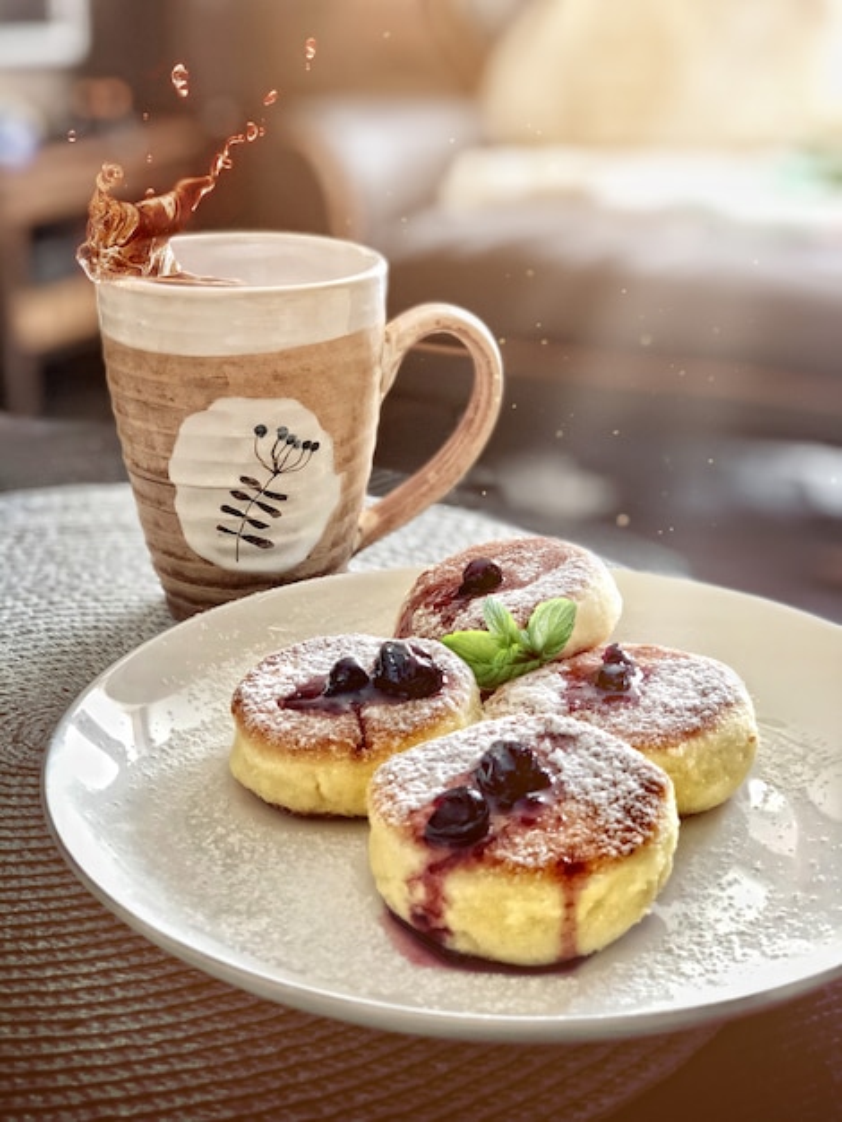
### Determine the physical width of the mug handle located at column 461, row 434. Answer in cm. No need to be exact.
4 centimetres

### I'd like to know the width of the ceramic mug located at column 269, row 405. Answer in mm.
112 millimetres

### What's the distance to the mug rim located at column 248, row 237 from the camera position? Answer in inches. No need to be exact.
25 inches

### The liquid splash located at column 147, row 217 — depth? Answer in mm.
590 millimetres

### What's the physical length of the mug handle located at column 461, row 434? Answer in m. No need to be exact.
0.07 metres

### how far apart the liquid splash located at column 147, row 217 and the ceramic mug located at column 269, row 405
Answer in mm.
66 millimetres

